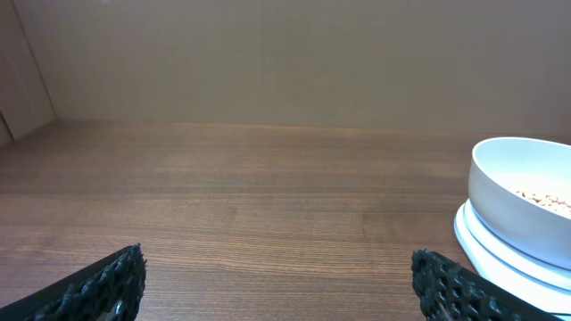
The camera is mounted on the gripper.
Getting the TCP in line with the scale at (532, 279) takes twenty-three centimetres right and fourteen centimetres down.
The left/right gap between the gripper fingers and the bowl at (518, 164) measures twenty-eight centimetres right.
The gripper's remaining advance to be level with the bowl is twenty-four centimetres.
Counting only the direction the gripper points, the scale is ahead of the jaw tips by twelve centimetres.
